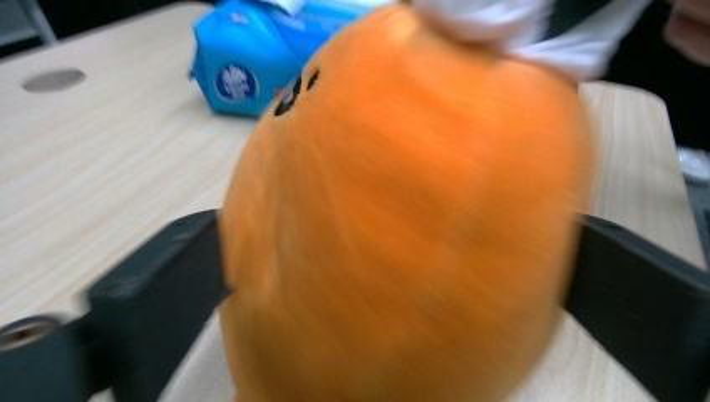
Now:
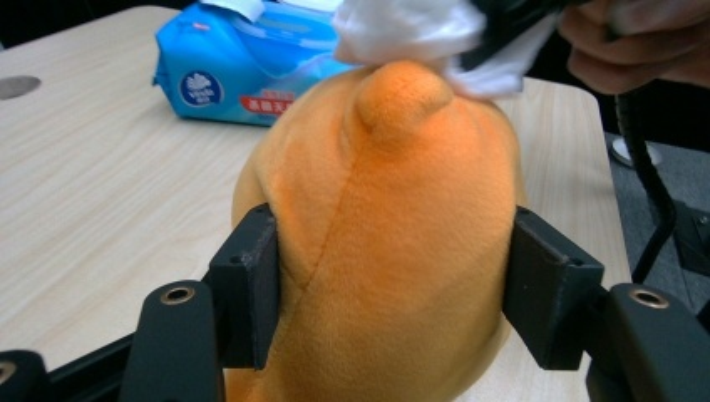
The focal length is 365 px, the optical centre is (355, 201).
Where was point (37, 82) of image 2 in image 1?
[81, 76]
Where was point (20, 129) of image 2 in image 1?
[62, 121]
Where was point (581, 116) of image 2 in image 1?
[646, 120]
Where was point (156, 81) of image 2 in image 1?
[192, 74]
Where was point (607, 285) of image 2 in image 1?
hidden
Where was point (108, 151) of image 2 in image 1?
[142, 145]
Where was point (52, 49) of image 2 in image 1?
[98, 44]
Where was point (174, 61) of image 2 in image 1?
[212, 54]
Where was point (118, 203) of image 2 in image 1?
[149, 198]
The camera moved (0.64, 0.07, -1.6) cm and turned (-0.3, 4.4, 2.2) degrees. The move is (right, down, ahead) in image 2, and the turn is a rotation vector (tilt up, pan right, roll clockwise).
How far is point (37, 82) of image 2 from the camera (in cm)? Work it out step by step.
Match in image 1: (81, 76)
Lens distortion: small
Without the rotation = (81, 76) rotated by (0.3, -4.4, -2.2) degrees = (29, 78)
Parallax in x = 29 - 37 = -8 px, too small to triangulate
Depth by eye ~ 34.0 cm
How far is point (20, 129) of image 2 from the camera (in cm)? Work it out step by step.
Match in image 1: (62, 121)
Lens distortion: small
Without the rotation = (62, 121) rotated by (0.3, -4.4, -2.2) degrees = (9, 126)
Parallax in x = 9 - 20 = -11 px
Pixels from centre = 9 - 355 = -346 px
Depth = (focal length * move right - pixels from centre * move ahead) / parallax = (365 * 0.64 - (-346) * (-1.6)) / (-11) = (233.6 - 553.6) / (-11) = -320 / (-11) = 29.1 cm
